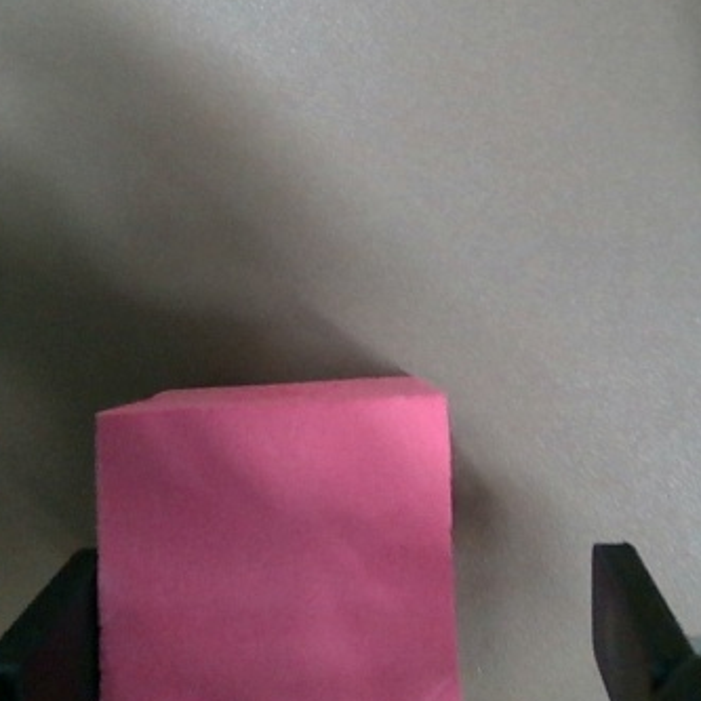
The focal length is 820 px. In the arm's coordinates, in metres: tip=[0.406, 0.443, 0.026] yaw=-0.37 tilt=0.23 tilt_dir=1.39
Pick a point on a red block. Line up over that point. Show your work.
Red block: at (281, 567)
Going straight down, the gripper lands at: (357, 558)
Error right in the picture ≈ -0.009 m
Error up in the picture ≈ 0.006 m
Picture right, in the arm's axes = (cos(yaw), sin(yaw)) = (cos(-0.37), sin(-0.37)) = (0.932, -0.362)
Picture up, in the arm's axes = (-sin(yaw), cos(yaw)) = (0.362, 0.932)
Move = error right × picture right + error up × picture up = -0.009 × (0.932, -0.362) + 0.006 × (0.362, 0.932) = (-0.006, 0.009) m
New position = tip + move = (0.406, 0.443) + (-0.006, 0.009) = (0.400, 0.452) m
Length of the move = √((-0.006)² + 0.009²) = 0.011 m
Already lined up (within 0.02 m)? 0.011 < 0.02, so yes
